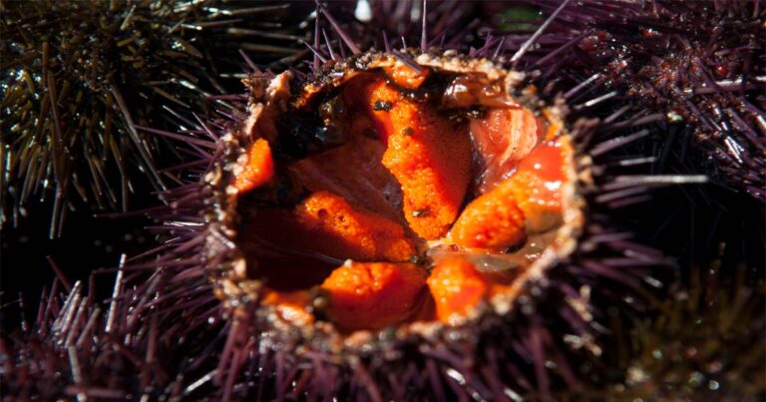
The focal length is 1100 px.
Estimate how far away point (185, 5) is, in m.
0.16
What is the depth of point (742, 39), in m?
0.14
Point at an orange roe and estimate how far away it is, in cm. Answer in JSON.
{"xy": [423, 160], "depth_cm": 15.1}
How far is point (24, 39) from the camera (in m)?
0.15
